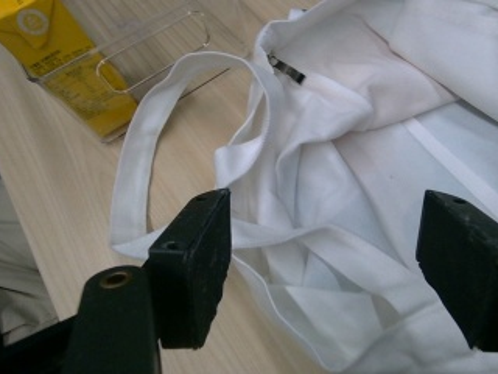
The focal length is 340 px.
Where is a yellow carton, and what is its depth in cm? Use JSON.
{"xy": [31, 25], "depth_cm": 18.9}
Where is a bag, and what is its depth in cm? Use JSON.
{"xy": [456, 98], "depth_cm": 26.3}
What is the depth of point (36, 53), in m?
0.20
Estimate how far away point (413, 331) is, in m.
0.16
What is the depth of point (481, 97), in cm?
24.1
